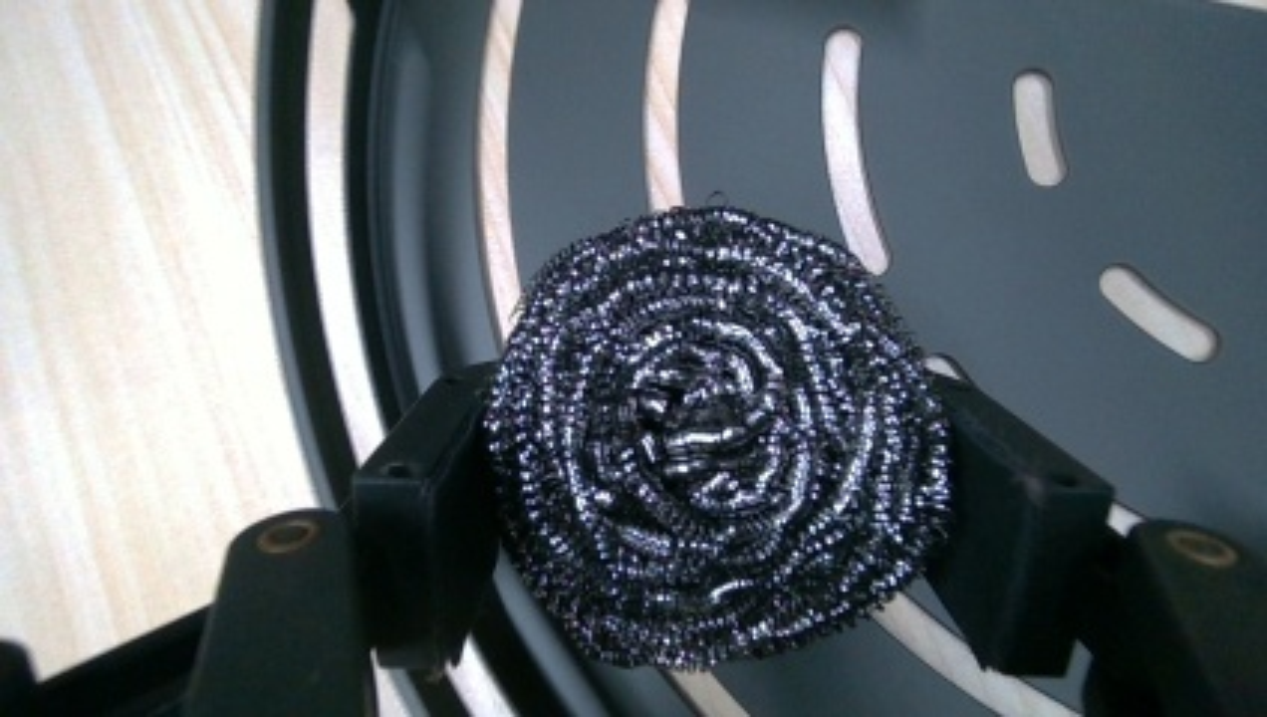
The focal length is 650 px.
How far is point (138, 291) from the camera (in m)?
0.164
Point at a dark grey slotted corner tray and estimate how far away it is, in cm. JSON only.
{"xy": [1005, 246], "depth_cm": 13.7}
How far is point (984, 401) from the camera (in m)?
0.085
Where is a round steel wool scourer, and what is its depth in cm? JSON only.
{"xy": [718, 431], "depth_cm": 7.0}
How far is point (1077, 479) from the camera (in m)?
0.066
